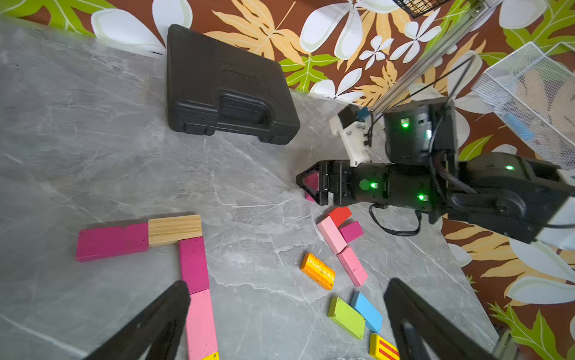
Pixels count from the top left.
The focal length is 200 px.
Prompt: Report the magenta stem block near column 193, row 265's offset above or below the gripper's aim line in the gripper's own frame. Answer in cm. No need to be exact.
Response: down: 11 centimetres

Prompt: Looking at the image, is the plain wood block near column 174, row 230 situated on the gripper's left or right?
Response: left

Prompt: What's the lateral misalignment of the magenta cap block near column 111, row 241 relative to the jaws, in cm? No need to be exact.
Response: left: 19 centimetres

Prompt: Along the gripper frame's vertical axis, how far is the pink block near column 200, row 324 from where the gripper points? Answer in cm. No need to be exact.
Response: down: 15 centimetres

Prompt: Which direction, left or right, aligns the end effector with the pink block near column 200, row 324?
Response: left

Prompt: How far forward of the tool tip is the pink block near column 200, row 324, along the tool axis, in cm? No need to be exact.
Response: 7 centimetres

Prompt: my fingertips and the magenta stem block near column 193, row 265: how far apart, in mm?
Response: 194 millimetres

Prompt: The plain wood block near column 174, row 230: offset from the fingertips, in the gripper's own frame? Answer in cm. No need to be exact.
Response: left: 14 centimetres, down: 8 centimetres, forward: 14 centimetres

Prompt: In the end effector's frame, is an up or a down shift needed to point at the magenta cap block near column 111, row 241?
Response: down

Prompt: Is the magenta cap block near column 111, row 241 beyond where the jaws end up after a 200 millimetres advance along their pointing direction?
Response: no

